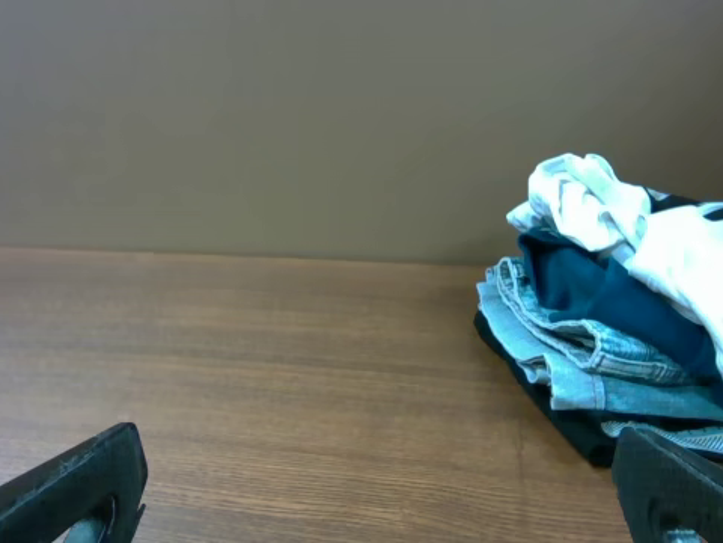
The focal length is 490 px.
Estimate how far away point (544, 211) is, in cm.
40.7
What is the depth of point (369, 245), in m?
0.639
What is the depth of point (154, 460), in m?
0.337
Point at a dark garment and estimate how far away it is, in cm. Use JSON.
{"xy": [583, 285], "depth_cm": 37.6}
